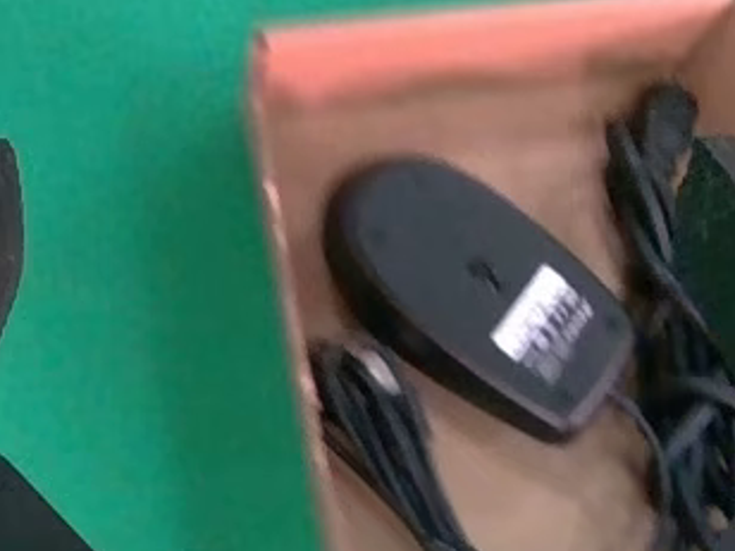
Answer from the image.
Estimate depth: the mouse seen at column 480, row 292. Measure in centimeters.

Approx. 33.8 centimeters

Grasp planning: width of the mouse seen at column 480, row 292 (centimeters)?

Approx. 6.3 centimeters

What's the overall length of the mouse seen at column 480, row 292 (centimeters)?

Approx. 10.9 centimeters

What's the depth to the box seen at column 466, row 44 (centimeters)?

Approx. 36.4 centimeters

